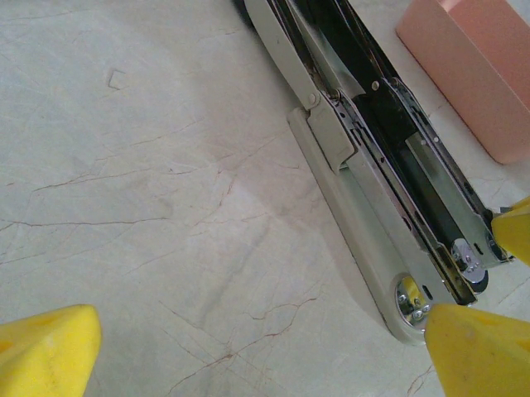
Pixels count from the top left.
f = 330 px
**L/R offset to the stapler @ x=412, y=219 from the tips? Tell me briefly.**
Roughly 8 cm to the right.

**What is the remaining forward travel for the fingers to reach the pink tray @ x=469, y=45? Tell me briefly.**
The pink tray @ x=469, y=45: 22 cm.

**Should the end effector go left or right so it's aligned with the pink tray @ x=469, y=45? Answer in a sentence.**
I'm going with right.

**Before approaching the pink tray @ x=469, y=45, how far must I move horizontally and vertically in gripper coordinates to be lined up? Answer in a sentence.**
It's 17 cm to the right and 7 cm up in the gripper's frame.

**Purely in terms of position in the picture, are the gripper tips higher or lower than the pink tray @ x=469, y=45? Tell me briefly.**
The gripper tips are lower in the picture.

